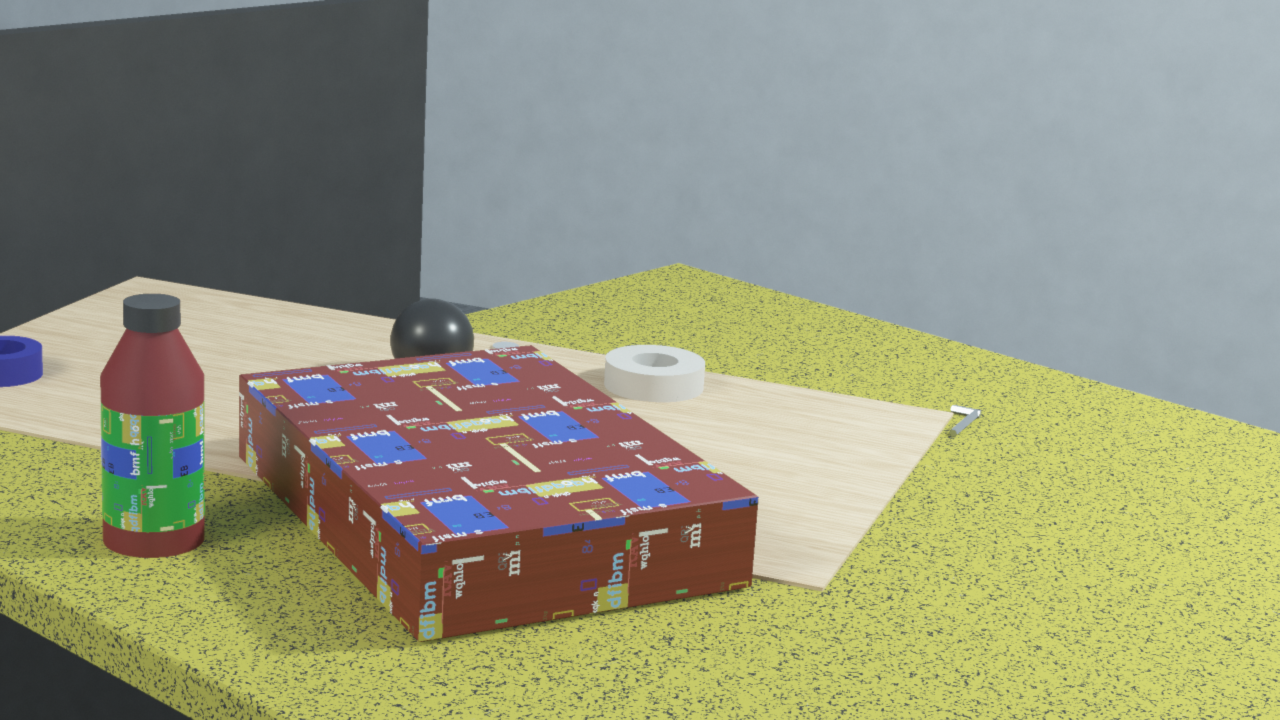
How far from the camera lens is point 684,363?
149.2cm

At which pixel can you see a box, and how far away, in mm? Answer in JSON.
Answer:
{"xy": [493, 489], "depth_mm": 1149}

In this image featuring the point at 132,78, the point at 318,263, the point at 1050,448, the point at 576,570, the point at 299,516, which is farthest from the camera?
the point at 318,263

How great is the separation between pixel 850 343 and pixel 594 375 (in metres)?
0.223

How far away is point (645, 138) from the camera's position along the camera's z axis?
384.4cm

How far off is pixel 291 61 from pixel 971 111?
194.4cm

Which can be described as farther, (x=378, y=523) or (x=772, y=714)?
(x=378, y=523)

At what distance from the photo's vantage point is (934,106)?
3.641 m

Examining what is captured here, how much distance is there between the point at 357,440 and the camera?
1208 millimetres

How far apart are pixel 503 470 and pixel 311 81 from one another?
81.3cm

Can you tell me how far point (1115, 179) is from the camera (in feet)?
11.695

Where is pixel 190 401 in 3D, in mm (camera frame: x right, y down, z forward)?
(-239, 22, 1162)

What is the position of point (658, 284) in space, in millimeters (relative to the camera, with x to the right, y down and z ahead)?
(15, -61, 1759)

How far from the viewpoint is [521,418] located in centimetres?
125.9

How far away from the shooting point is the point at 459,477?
116.3 cm

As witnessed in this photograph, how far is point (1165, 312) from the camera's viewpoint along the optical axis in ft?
11.786

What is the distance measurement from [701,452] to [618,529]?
0.259 m

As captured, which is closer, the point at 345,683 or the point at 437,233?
the point at 345,683
